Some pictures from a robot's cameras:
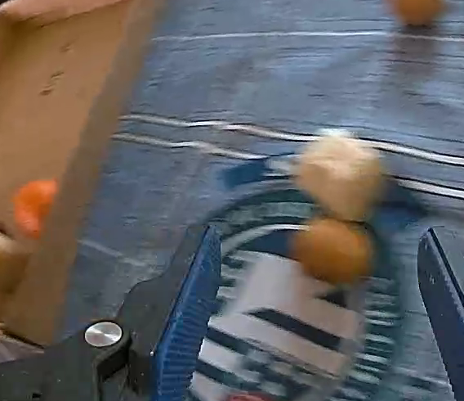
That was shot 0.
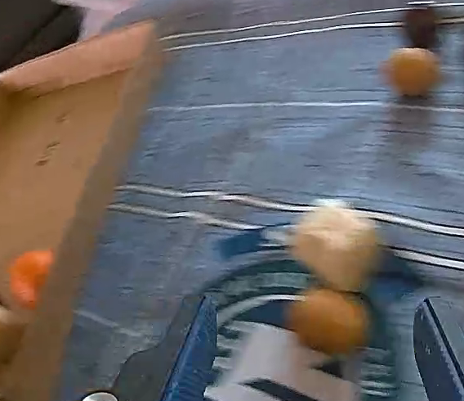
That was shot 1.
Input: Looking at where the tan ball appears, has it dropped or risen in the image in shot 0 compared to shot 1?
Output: risen
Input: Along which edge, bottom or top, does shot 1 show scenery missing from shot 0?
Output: top
